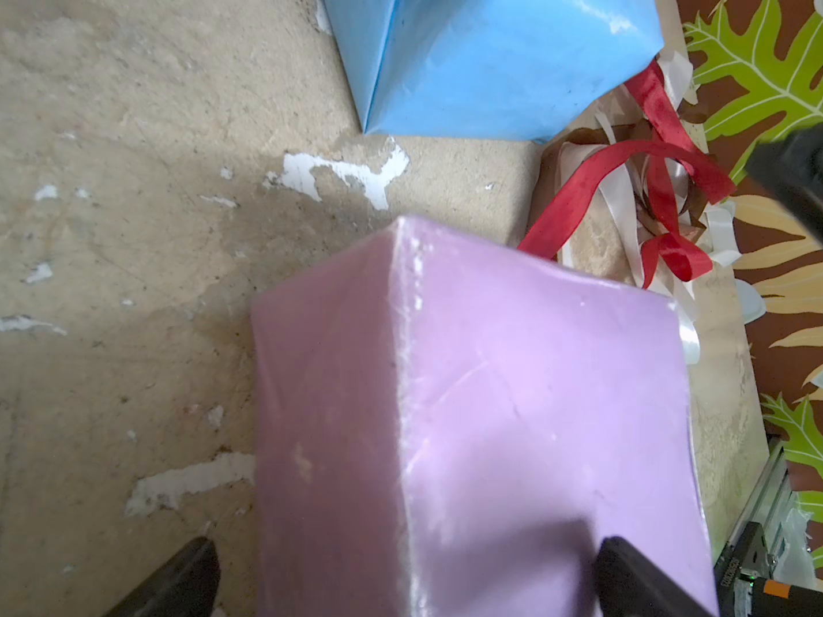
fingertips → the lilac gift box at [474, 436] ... 41 millimetres
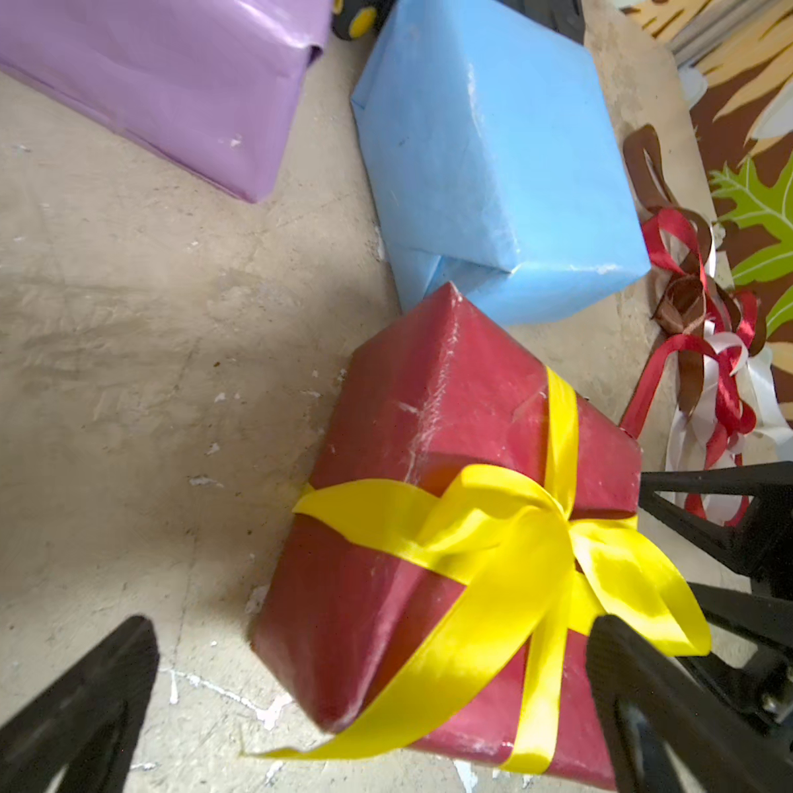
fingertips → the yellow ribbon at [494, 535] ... 54 millimetres
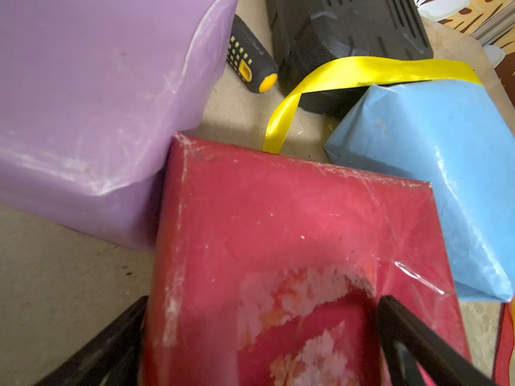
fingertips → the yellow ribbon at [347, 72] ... 137 millimetres
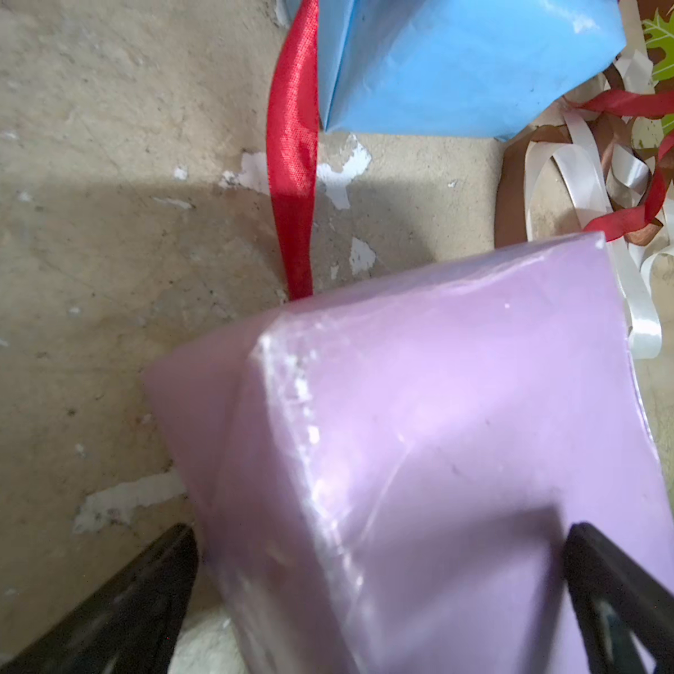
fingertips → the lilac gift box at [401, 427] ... 41 millimetres
